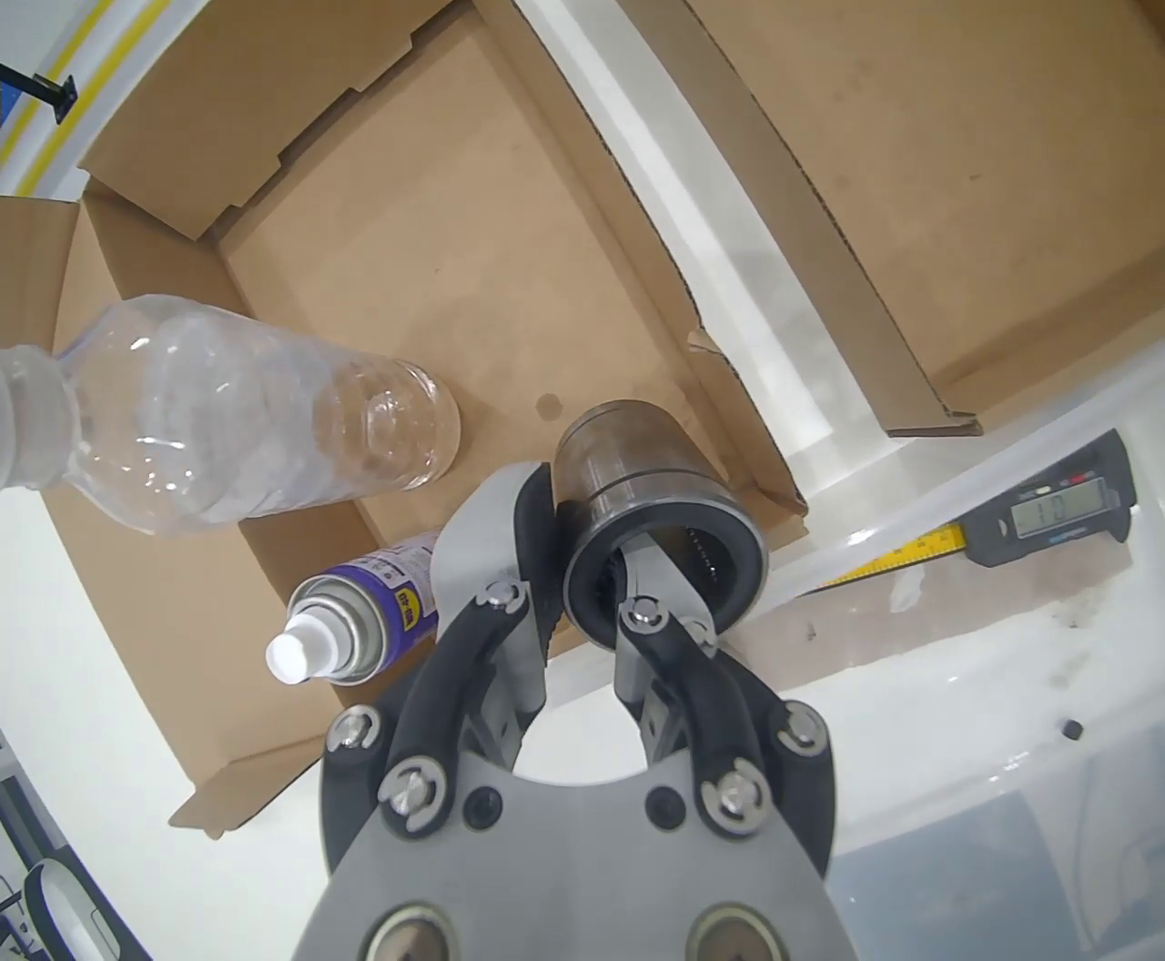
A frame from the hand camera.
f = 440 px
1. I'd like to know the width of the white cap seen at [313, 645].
Somewhere near 1.1 inches.
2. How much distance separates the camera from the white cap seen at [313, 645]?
Looks like 5.6 inches.
